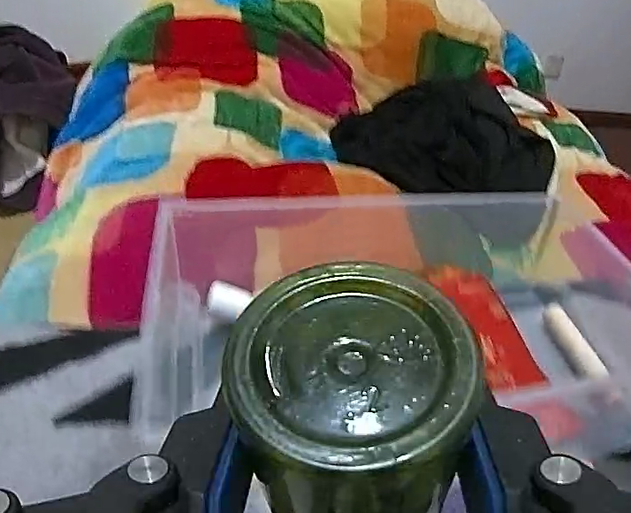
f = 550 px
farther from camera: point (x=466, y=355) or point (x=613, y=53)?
point (x=613, y=53)

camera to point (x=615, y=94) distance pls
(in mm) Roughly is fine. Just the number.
2014

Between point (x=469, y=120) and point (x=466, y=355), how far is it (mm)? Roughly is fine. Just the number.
736

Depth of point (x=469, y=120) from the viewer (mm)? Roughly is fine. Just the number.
765

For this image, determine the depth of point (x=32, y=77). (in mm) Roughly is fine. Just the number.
807

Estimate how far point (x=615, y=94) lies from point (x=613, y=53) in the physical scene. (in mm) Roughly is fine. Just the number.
202

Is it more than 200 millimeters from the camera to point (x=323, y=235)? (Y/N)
Y

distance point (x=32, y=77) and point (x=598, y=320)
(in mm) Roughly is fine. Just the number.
902

